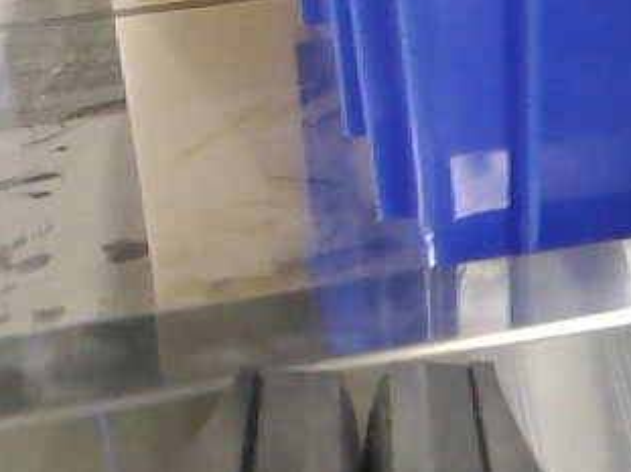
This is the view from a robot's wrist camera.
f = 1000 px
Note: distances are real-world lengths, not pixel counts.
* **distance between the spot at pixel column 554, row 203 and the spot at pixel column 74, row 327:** 13.1 centimeters.
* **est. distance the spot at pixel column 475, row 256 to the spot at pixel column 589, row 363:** 4.9 centimeters.
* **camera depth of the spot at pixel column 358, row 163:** 37.0 centimeters.
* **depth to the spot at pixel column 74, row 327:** 26.2 centimeters.
